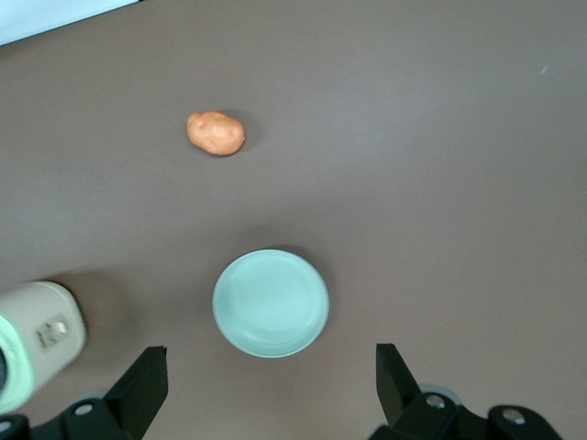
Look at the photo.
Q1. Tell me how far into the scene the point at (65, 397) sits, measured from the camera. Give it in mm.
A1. ~682 mm

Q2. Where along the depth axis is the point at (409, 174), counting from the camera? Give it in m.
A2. ~0.605 m

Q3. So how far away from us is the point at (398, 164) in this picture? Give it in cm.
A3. ~60.3 cm

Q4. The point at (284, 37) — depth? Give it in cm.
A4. ~57.7 cm

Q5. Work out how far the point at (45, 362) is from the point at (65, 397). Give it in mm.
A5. ~198 mm

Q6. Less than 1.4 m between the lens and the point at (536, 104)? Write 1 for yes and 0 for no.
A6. 1

